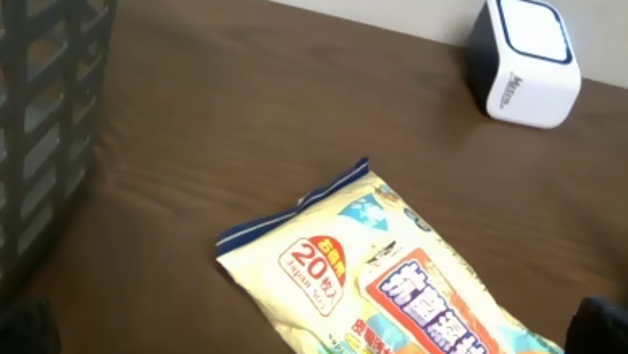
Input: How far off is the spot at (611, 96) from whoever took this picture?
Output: 63.1 cm
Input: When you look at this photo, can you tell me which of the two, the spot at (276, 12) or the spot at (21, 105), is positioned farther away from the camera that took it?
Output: the spot at (276, 12)
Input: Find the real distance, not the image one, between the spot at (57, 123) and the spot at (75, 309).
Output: 9.4 cm
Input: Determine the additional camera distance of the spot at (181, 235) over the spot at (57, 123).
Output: 8.0 cm
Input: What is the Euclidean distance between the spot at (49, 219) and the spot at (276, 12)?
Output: 38.1 cm
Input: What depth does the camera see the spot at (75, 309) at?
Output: 26.2 cm
